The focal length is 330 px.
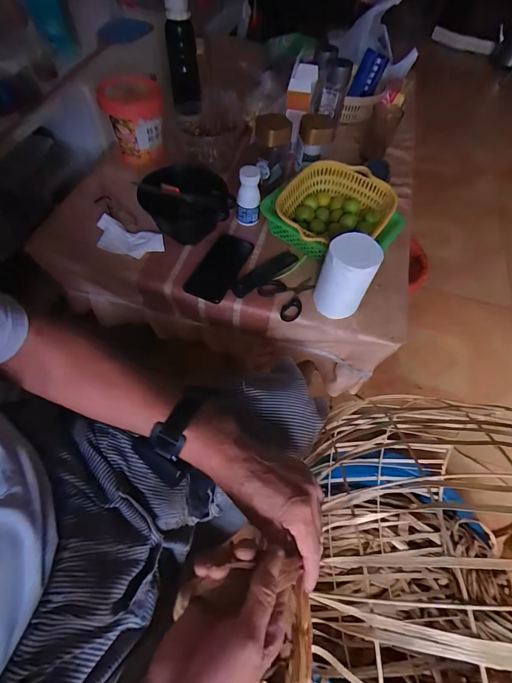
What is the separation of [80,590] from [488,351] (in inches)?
49.71

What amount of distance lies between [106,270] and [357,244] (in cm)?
45.8

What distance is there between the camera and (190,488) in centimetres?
41.6

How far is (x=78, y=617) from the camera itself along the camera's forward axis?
1.044 feet

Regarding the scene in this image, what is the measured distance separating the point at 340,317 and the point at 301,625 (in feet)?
1.411

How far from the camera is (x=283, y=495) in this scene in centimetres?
32.3

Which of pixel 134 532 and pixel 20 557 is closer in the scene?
pixel 20 557

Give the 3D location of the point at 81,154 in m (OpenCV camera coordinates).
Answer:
(-0.453, -0.483, 0.858)

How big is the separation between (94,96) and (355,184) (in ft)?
2.042

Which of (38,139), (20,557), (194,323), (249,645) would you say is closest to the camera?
(249,645)

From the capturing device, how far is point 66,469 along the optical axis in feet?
1.242

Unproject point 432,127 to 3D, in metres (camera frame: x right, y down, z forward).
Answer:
(0.656, -0.795, 1.232)

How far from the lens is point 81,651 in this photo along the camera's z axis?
1.033 feet

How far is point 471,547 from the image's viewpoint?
2.198ft

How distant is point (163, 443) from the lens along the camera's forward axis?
346 mm

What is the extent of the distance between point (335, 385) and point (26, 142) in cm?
96.7

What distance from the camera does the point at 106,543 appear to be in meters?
0.357

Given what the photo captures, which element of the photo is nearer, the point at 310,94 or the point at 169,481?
the point at 169,481

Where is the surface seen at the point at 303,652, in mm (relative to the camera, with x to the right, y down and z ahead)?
(44, 288, 306)

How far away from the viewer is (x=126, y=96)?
0.805 meters

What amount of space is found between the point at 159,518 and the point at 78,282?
0.487 m

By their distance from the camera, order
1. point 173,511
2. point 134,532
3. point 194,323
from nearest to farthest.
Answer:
1. point 134,532
2. point 173,511
3. point 194,323
